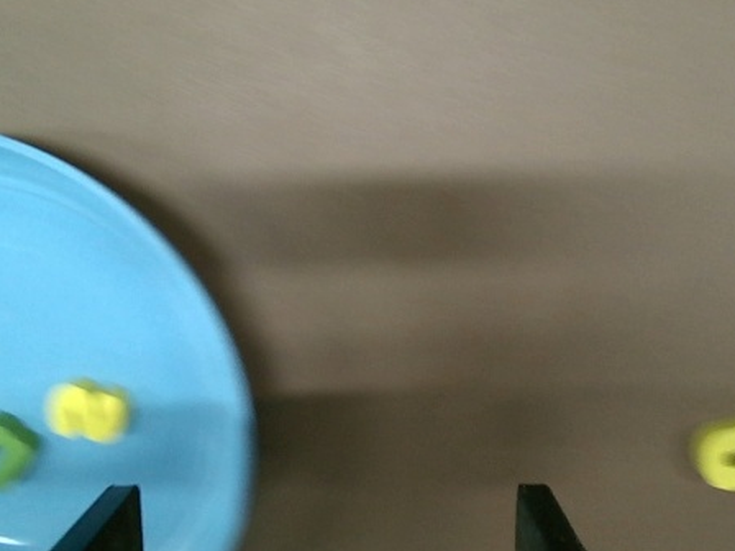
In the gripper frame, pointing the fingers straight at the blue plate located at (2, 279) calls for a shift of 115 mm to the left and 50 mm up.
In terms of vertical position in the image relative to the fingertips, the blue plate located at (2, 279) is further up.
